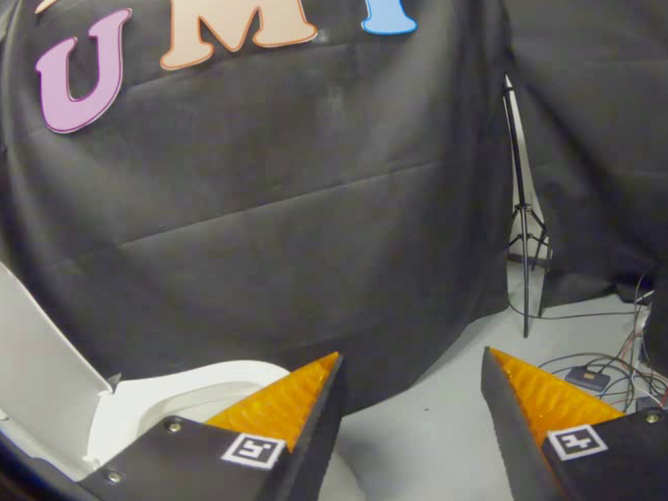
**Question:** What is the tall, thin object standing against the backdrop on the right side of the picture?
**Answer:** A black tripod stand

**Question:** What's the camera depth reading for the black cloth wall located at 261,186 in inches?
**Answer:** roughly 29.3 inches

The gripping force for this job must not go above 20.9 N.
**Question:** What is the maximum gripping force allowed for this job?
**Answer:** 20.9 N

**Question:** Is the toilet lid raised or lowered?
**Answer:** Raised

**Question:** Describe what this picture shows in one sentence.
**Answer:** A gripper with two orange and black fingers faces a white toilet in front of a black cloth backdrop with colourful letters on it, with a black tripod stand and some cables to the right.

